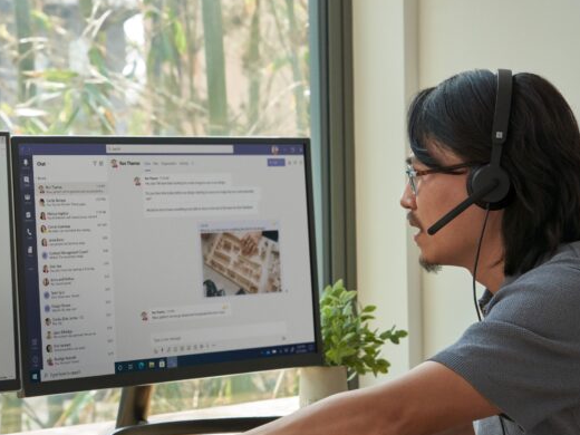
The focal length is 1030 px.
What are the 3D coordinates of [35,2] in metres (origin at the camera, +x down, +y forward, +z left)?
(-0.45, 2.12, 0.53)

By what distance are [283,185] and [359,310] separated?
64 centimetres

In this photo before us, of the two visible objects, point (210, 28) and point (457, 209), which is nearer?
point (457, 209)

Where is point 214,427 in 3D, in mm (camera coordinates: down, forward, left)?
(362, 1779, 130)

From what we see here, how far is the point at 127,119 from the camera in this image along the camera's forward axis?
2.23 metres

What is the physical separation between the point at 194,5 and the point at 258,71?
219 millimetres

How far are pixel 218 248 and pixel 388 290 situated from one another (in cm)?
68

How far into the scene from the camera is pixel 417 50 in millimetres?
2290

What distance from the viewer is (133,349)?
5.56ft

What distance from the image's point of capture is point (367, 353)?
6.29 feet

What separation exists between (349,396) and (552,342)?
261 millimetres

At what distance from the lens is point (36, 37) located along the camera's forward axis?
2120 mm

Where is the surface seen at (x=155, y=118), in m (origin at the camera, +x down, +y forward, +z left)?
(-0.22, 2.27, 0.30)

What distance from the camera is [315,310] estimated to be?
1.85 meters

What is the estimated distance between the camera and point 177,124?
230 centimetres

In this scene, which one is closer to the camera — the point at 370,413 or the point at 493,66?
the point at 370,413

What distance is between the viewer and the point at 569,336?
126 cm

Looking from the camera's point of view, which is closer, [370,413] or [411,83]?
[370,413]

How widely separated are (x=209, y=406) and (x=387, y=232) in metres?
0.56

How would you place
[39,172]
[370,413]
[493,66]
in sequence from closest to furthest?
1. [370,413]
2. [39,172]
3. [493,66]

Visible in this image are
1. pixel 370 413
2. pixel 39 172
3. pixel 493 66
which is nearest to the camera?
pixel 370 413

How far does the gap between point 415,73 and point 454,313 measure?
0.53 m

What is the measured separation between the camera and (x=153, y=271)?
171 cm
